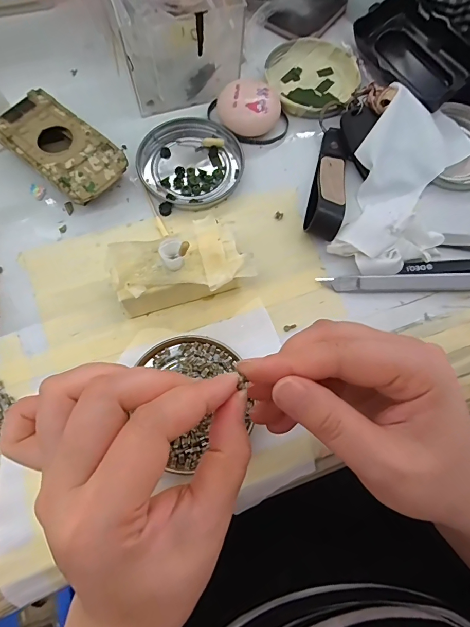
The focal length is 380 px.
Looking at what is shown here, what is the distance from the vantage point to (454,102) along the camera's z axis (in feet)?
1.056

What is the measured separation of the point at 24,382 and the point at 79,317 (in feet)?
0.171

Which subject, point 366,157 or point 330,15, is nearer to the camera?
point 366,157

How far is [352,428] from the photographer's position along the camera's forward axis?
160mm

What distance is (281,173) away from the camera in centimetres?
29.9

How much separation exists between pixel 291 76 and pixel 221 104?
0.081 meters

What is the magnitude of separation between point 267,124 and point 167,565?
29.0 cm

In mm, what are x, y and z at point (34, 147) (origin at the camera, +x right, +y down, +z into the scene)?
(-141, -116, 268)

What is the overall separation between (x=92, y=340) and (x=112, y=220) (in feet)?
0.297

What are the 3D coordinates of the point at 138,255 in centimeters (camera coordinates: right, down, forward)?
(-5.9, -3.5, 23.2)

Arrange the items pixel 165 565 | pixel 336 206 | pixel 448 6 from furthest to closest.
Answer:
pixel 448 6, pixel 336 206, pixel 165 565

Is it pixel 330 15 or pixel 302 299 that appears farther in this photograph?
pixel 330 15

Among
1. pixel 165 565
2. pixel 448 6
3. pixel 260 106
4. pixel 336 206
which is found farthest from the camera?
pixel 448 6

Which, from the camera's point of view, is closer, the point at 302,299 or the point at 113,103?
the point at 302,299

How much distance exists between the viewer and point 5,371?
0.787 feet

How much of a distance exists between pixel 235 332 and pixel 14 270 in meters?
0.159

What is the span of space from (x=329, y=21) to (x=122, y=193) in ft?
0.820

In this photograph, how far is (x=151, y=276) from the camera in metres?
0.228

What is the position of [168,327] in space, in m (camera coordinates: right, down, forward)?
(-0.044, 0.009, 0.251)

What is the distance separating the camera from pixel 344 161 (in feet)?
0.966

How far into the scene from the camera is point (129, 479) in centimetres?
12.9

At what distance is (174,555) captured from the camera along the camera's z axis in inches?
5.67

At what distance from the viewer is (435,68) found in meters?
0.318
